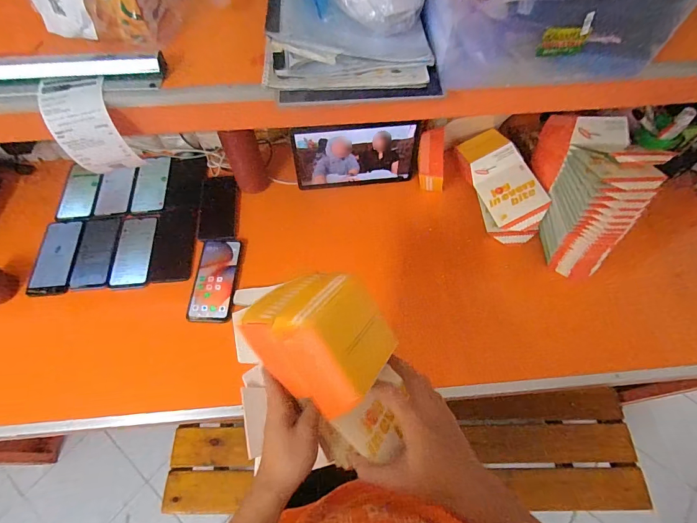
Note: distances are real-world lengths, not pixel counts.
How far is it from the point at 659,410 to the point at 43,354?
1.909m

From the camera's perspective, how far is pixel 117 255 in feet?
2.385

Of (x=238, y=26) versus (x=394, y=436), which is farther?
(x=238, y=26)

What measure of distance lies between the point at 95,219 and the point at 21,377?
63.4 centimetres

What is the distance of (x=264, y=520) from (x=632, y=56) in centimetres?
65.6

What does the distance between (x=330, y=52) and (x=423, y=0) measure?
133 millimetres

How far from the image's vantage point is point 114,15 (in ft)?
1.550

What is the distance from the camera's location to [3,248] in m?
0.772

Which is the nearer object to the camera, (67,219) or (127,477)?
(67,219)

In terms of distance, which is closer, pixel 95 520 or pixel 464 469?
pixel 464 469

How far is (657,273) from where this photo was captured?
942 mm

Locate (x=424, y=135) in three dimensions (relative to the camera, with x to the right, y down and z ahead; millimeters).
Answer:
(149, -246, 735)

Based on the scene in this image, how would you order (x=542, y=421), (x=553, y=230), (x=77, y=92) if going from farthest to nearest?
(x=542, y=421) → (x=553, y=230) → (x=77, y=92)

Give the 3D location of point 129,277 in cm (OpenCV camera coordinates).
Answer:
(-40.9, 3.0, 70.3)

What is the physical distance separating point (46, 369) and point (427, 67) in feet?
4.089

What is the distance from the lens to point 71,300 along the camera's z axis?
42.96 inches

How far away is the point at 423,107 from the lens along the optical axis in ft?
1.817

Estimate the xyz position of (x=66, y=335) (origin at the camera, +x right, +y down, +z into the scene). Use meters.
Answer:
(-0.823, 0.216, 1.097)

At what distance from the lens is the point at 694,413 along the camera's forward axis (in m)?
1.245

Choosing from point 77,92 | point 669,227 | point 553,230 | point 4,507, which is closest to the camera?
point 77,92

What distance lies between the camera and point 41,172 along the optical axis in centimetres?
83.2

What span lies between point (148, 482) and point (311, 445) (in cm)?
117.9

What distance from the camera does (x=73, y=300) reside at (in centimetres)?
109.4
